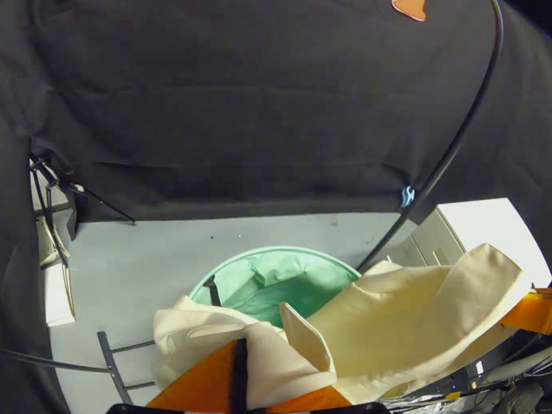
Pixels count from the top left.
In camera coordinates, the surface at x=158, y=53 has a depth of 52.8cm.
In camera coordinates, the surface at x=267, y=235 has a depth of 102.3cm.
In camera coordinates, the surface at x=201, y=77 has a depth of 63.6cm.
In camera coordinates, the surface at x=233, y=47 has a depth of 57.6cm.
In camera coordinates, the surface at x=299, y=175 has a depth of 96.7cm.
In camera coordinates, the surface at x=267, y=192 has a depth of 104.0cm.
